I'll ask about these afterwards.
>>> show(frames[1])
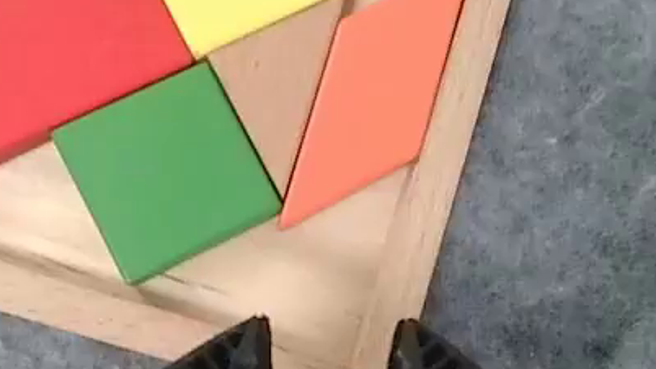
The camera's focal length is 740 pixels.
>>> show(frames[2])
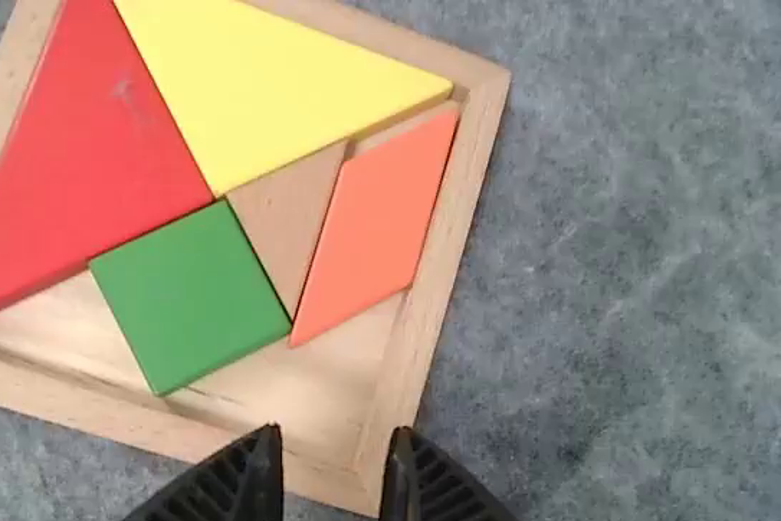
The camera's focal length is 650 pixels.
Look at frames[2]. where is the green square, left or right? Left
